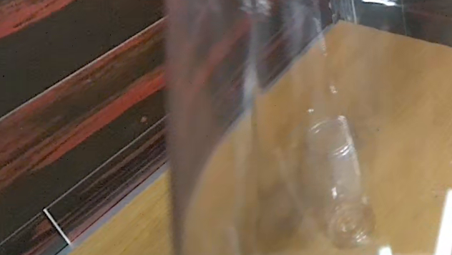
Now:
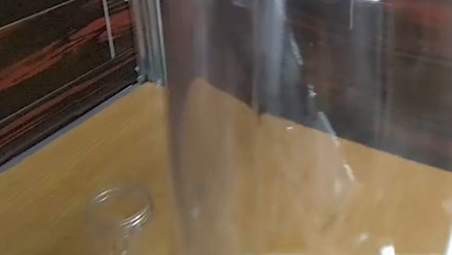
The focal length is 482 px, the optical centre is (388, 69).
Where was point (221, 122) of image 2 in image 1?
moved
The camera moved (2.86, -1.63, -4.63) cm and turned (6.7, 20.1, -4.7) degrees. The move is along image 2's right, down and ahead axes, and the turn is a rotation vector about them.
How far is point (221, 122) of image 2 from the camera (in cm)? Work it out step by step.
In image 1: it moved, so can't triangulate
Depth by eye ≈ 8.3 cm
